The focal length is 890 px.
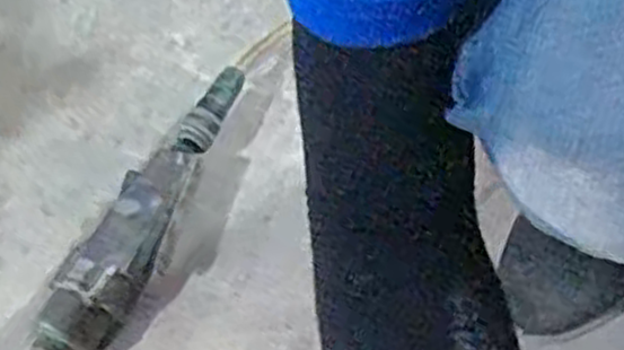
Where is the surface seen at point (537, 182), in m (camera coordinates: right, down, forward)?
(0.066, 0.002, 0.257)

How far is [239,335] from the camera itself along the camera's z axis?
627mm

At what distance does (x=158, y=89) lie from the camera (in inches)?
30.32

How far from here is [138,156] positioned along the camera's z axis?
2.403ft

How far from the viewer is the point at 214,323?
62.9cm

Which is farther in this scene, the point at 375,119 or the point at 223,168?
the point at 223,168

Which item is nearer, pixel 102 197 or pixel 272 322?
pixel 272 322

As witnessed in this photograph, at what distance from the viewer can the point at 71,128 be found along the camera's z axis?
2.489 ft

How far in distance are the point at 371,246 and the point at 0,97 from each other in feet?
1.784

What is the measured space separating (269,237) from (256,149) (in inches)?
3.13

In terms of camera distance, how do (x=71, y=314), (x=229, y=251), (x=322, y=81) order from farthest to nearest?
(x=229, y=251), (x=71, y=314), (x=322, y=81)

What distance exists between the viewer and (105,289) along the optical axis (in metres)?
0.608

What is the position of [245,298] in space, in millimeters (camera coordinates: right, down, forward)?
(-48, 90, 646)

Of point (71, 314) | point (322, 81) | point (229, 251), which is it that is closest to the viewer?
point (322, 81)

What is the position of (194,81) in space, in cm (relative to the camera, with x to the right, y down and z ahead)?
(-10.0, -8.0, 77.7)

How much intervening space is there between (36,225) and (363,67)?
1.516 ft

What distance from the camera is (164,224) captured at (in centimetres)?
64.1

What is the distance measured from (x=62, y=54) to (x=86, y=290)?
0.283 meters

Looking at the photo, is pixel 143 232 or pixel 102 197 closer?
pixel 143 232

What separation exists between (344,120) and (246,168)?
0.383m

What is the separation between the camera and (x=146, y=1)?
835mm

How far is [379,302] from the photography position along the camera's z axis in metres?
0.333

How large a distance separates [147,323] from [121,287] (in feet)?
0.108
